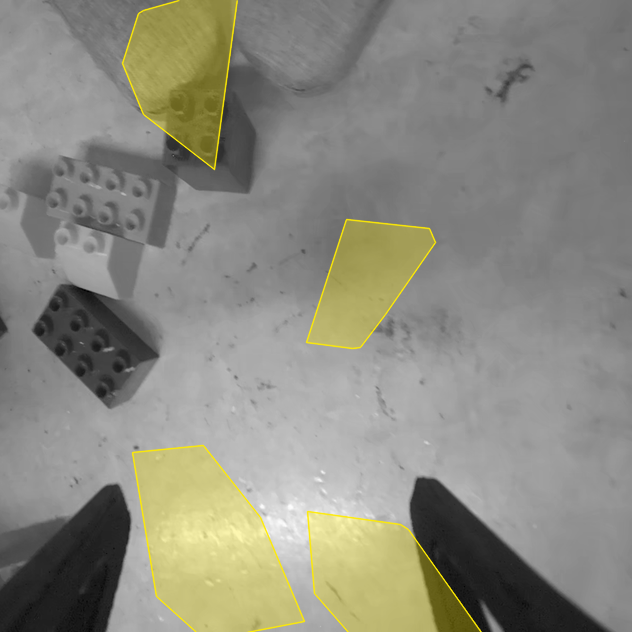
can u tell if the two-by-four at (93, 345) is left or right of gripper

Left

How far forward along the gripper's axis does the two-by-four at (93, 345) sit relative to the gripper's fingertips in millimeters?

About 102 mm

